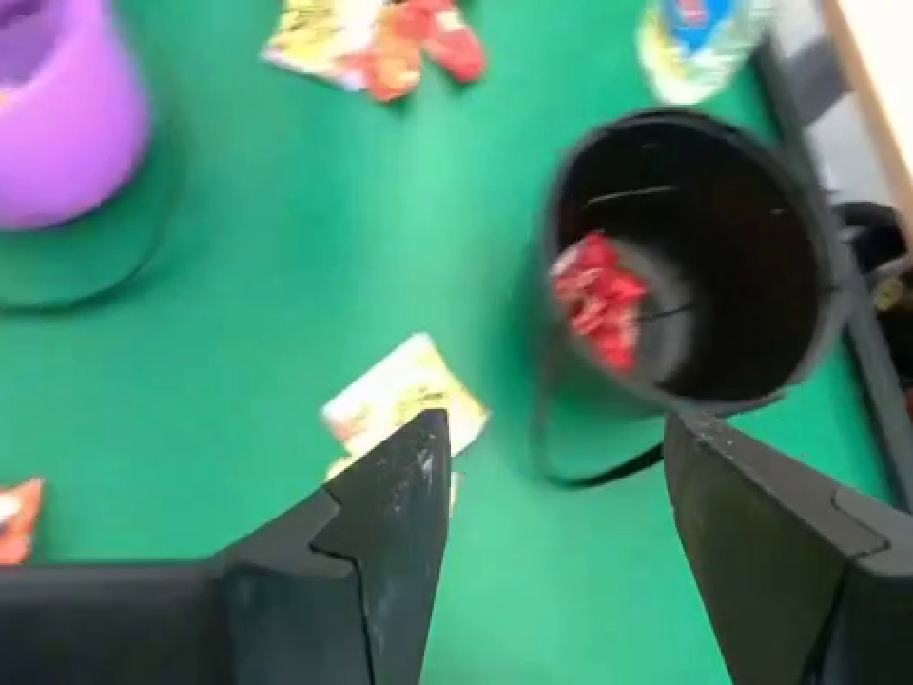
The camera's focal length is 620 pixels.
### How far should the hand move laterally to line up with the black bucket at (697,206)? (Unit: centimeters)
right by 12.7 cm

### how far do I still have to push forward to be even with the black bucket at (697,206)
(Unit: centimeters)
32.6 cm

